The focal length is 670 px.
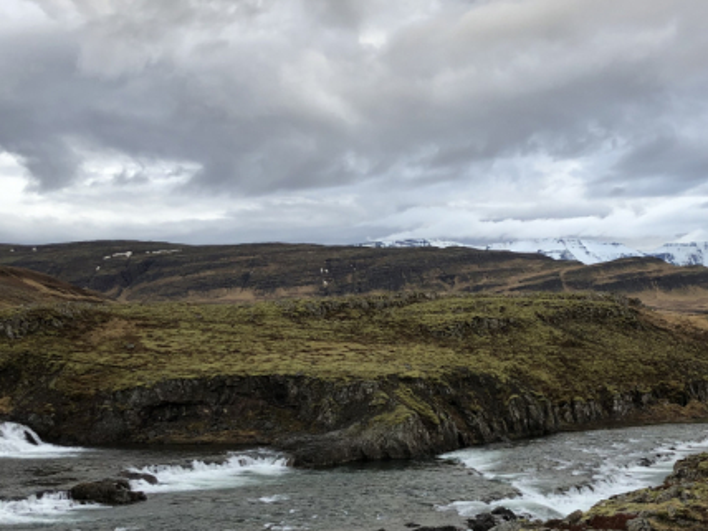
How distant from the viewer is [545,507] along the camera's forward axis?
2021 inches

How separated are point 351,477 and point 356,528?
696 inches

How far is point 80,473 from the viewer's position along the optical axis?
6407cm

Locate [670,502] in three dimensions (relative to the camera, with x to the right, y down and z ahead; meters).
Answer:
(17.58, 13.18, 33.99)

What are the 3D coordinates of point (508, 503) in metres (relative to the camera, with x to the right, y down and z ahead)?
(12.89, 19.88, 52.59)

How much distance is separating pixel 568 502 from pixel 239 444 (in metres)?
41.7

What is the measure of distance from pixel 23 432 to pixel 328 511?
45.3m

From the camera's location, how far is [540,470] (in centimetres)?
6479

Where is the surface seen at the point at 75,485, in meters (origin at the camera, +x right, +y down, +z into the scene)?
(-22.83, 18.68, 58.10)

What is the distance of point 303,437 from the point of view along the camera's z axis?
76.1 metres

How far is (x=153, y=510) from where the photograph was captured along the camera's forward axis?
5297 cm

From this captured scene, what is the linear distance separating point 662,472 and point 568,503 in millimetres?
15379

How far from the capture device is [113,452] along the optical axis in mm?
76253

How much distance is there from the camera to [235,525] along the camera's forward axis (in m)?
48.5

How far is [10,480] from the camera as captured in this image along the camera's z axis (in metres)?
61.0

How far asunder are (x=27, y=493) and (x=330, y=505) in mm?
23958

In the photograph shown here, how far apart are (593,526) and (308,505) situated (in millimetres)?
29000

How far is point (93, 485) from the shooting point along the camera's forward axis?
57041 mm
